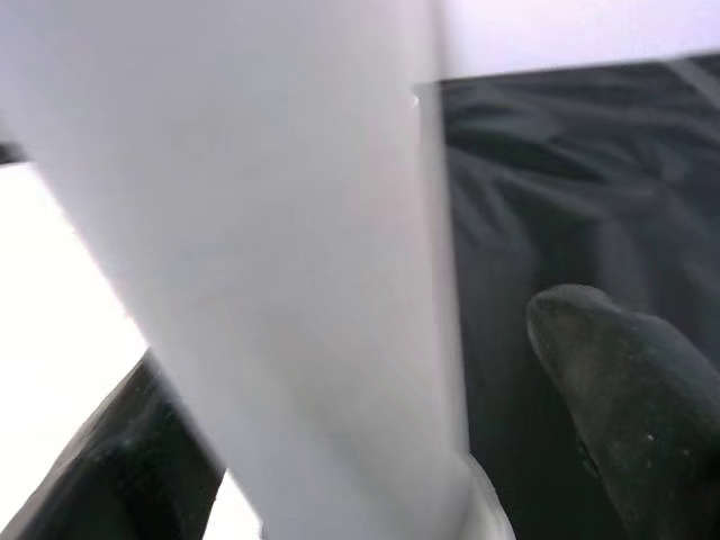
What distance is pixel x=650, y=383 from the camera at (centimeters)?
I'd estimate 6.3 cm.
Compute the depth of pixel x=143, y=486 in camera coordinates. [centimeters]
Around 6.1 cm.
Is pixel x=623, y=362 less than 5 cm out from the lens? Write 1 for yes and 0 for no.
0
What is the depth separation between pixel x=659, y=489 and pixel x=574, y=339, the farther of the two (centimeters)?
2.1 cm, approximately.
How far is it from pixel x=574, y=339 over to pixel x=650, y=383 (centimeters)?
Just about 1.9 cm.
